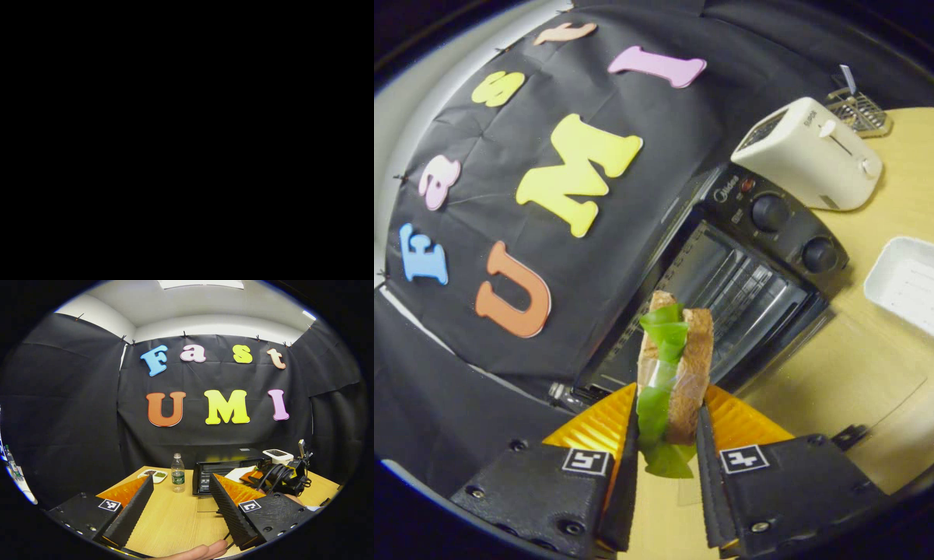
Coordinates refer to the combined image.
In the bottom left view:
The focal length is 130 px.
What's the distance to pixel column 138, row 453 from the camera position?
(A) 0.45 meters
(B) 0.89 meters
(B)
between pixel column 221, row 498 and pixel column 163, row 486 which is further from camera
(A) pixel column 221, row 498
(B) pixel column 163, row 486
(B)
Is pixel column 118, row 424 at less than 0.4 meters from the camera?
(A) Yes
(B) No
(B)
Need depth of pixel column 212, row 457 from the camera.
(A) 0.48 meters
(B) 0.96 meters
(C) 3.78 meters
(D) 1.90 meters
(A)
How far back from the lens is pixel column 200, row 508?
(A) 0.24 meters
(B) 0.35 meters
(B)
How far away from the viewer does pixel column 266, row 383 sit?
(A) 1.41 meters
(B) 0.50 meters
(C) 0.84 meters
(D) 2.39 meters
(C)
